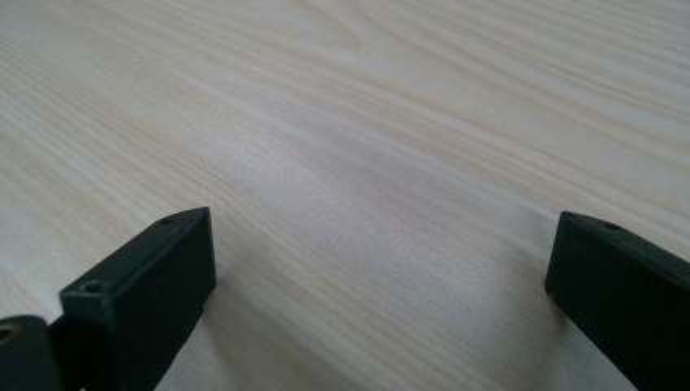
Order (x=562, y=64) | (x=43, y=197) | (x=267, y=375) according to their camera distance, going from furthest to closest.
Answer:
(x=562, y=64) → (x=43, y=197) → (x=267, y=375)

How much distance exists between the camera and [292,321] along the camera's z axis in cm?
9.5

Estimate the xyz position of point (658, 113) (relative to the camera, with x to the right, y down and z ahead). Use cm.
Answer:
(11.5, -3.0, 12.8)

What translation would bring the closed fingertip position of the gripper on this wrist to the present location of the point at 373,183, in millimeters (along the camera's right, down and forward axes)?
(1, -10, 2)

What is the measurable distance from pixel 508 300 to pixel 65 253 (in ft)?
0.419

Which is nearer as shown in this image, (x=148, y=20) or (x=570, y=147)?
(x=570, y=147)

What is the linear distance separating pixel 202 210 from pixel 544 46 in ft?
0.477

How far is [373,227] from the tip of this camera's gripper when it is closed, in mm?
6

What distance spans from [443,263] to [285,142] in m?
0.064

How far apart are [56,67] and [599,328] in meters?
0.191

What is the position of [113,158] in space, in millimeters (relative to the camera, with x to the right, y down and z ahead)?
(-77, -12, 117)

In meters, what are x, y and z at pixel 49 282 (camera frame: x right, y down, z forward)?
(-0.083, 0.025, 0.099)

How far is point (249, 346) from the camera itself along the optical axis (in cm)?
9.2

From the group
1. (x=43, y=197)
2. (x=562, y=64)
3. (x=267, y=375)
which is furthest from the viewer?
(x=562, y=64)

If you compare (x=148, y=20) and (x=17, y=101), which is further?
(x=148, y=20)

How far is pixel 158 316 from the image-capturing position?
2.40 inches

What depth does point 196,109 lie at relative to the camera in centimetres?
12.7

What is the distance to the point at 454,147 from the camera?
4.76 inches

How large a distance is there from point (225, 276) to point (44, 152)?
79 mm

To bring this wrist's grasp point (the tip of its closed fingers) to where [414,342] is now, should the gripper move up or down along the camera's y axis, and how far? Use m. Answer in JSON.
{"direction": "down", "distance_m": 0.032}

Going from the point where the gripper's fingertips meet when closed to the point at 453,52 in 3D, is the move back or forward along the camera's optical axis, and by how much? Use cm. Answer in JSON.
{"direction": "forward", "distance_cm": 2.9}

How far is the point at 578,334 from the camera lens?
9.5cm

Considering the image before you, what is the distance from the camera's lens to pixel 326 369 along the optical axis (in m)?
0.090

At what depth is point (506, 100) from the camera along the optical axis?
0.428 ft

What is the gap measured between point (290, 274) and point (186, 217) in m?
0.037

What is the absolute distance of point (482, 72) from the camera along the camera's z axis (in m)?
0.137
